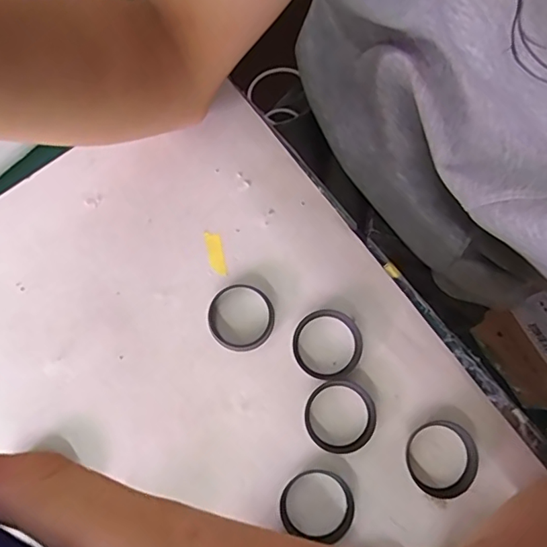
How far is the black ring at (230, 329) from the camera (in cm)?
33.8
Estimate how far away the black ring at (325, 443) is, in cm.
32.4
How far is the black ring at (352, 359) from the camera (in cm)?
33.3
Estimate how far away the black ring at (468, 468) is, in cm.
31.9
